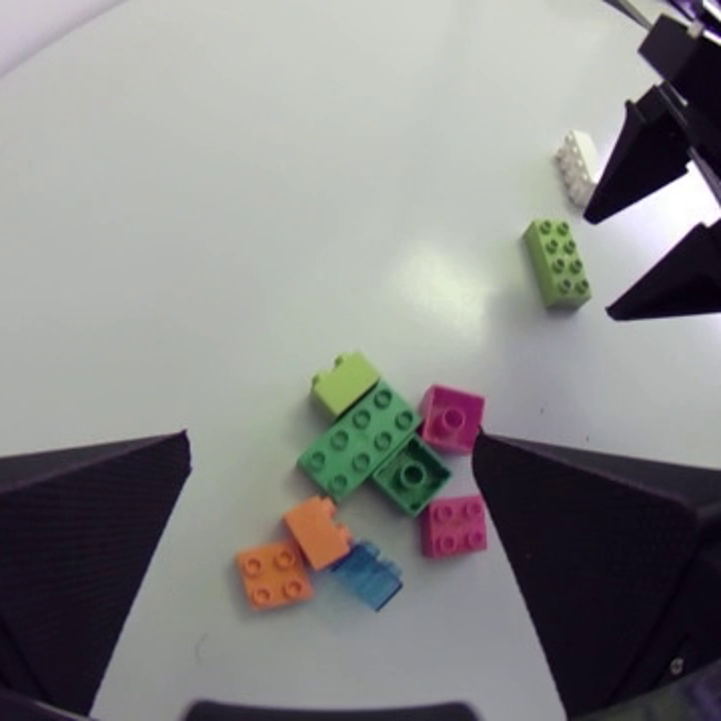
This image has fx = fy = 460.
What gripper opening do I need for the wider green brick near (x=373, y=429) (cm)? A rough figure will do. roughly 3 cm
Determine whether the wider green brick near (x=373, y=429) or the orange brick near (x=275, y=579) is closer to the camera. the orange brick
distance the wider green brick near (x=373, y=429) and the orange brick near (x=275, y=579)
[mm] roughly 93 mm
